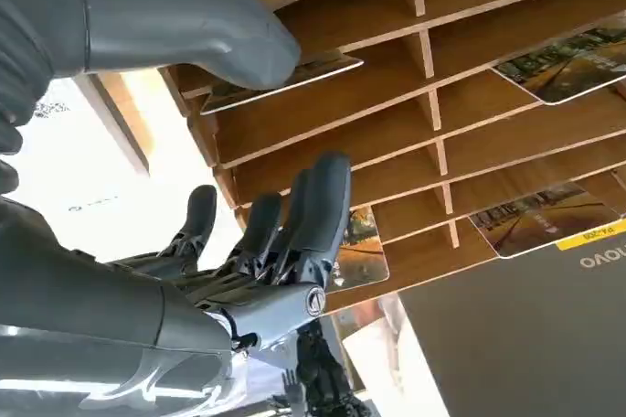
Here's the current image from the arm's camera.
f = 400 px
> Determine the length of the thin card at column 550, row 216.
Looks like 5.4 cm.
